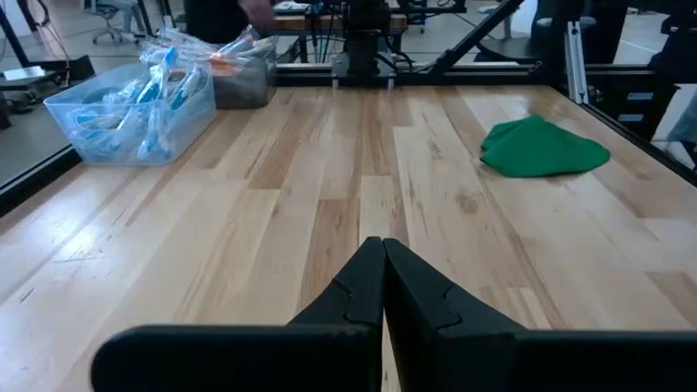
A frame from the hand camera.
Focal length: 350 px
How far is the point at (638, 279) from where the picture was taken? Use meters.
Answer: Somewhere near 0.271 meters.
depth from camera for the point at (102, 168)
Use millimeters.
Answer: It's 439 millimeters away.
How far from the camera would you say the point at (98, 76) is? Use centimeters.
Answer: Depth: 48.5 centimeters.
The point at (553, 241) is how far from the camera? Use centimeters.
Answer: Approximately 31.0 centimeters.
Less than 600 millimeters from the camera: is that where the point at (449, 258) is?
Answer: yes
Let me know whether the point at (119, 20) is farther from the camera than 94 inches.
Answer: yes
